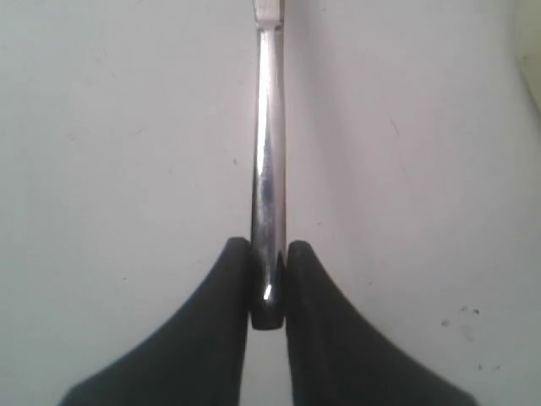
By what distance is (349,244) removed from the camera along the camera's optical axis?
9.19 inches

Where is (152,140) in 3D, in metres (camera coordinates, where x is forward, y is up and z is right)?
(0.229, 0.024, -0.064)

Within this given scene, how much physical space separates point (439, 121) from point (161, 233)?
166 mm

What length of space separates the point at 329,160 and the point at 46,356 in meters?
0.191

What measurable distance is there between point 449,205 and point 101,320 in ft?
0.669

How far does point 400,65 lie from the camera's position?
23.1 centimetres

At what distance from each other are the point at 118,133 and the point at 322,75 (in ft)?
0.380

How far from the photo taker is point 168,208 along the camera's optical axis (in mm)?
231

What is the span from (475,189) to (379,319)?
3.54 inches

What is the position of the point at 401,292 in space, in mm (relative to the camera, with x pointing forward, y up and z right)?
(235, -60, 74)

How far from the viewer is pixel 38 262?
231 millimetres

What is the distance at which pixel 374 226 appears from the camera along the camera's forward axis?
23.3cm

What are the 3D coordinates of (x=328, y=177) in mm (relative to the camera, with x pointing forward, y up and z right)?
(231, 4, 33)

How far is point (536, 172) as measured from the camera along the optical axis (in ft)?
0.772

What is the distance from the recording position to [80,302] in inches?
9.16

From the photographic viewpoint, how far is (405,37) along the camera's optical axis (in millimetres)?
231

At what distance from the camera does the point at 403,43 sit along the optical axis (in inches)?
9.10
